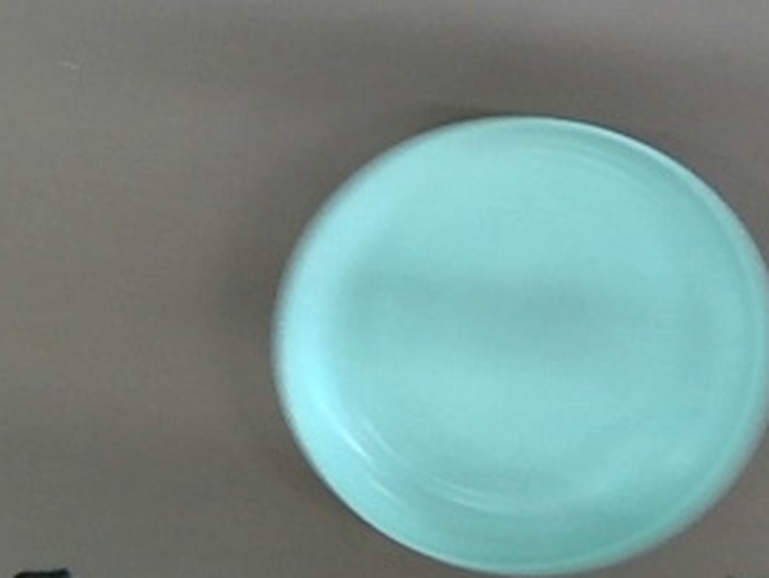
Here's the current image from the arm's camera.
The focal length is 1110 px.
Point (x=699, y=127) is zero inches above the table.
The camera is seventeen inches above the table.
